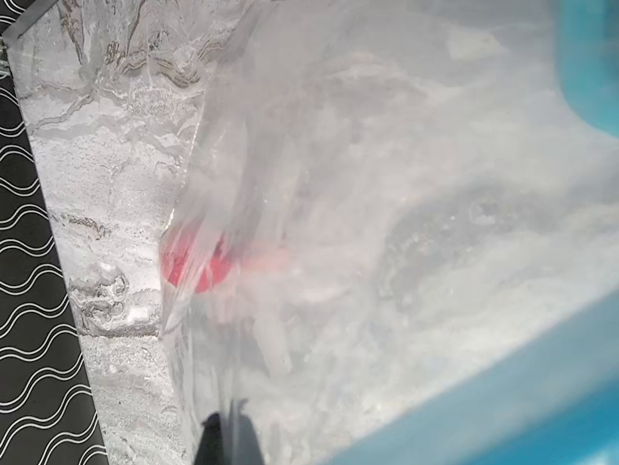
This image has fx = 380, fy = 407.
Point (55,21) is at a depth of 14.8 in.
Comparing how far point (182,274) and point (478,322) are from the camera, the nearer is point (478,322).
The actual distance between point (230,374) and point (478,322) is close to 8.5 in.
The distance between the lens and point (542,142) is 10.4 in.
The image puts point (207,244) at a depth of 13.8 in.
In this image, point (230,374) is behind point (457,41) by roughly 3.7 in.
